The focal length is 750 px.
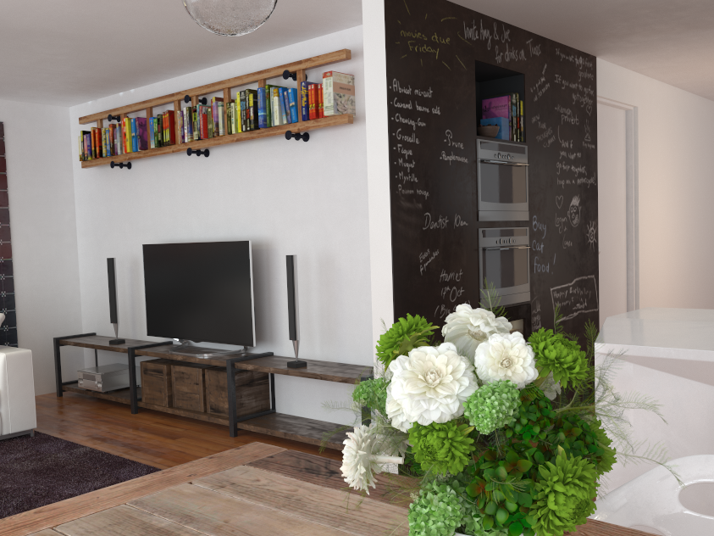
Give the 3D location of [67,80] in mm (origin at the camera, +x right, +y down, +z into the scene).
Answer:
(-2155, -1394, 5587)

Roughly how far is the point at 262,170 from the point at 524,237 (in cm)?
178

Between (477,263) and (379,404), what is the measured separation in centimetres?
335

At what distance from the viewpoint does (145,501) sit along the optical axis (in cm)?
154

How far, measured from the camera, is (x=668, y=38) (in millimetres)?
5070

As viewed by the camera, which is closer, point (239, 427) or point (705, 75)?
point (239, 427)

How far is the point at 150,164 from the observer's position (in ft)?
19.4

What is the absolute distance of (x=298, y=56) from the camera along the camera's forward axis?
4795 millimetres

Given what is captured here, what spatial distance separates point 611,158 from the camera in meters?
5.99

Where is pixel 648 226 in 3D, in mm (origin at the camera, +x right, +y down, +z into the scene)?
(2437, -349, 6352)

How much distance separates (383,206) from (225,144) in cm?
180

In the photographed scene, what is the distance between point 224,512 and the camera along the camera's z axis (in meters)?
1.46

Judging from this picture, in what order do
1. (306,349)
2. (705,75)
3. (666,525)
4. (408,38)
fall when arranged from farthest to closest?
(705,75)
(306,349)
(408,38)
(666,525)

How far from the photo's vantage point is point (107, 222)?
6.37 m

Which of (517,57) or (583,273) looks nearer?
(517,57)

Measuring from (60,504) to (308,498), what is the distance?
1.70ft

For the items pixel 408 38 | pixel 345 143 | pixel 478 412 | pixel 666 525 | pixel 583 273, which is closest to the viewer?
pixel 478 412

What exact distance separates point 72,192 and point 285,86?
2.78 metres

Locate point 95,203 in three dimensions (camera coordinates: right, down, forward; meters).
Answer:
(-2.26, -0.55, 6.47)

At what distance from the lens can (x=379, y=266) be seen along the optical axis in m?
3.76

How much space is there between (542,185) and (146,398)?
10.5 feet

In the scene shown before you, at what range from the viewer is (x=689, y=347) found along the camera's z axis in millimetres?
2455
